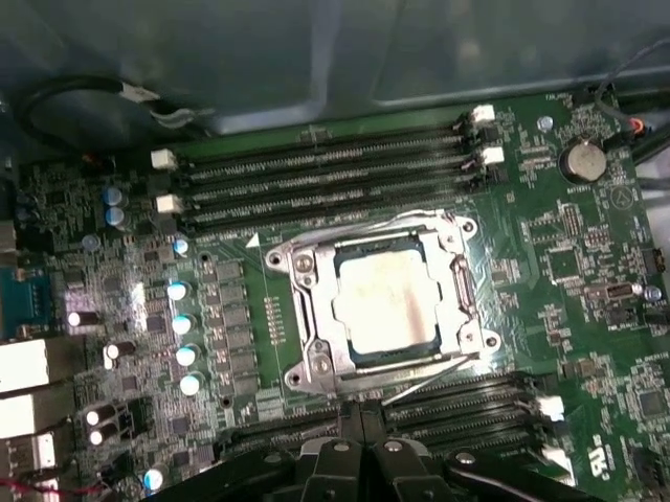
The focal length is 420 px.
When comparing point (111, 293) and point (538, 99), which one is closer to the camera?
point (111, 293)

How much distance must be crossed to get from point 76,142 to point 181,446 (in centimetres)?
14.3

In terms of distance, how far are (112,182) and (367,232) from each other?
12.4cm

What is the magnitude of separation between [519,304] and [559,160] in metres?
0.08

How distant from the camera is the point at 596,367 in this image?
7.96 inches

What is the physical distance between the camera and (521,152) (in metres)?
0.21

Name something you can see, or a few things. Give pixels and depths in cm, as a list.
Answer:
- green motherboard (586, 272): 20.7 cm
- cpu (389, 303): 19.0 cm

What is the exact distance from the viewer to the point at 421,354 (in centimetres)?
19.3

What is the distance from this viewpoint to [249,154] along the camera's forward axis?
19.7cm

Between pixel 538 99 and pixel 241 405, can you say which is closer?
pixel 241 405

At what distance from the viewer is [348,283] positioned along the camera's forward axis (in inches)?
7.50

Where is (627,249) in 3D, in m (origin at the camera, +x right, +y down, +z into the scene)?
(0.151, -0.004, 0.210)

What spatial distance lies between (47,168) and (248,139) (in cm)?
9.5

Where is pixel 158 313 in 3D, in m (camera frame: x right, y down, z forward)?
(-0.081, 0.026, 0.190)

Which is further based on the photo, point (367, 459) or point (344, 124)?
point (344, 124)

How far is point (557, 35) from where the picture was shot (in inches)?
6.54

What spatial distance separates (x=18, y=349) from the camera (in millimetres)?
156

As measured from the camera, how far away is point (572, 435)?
7.78 inches
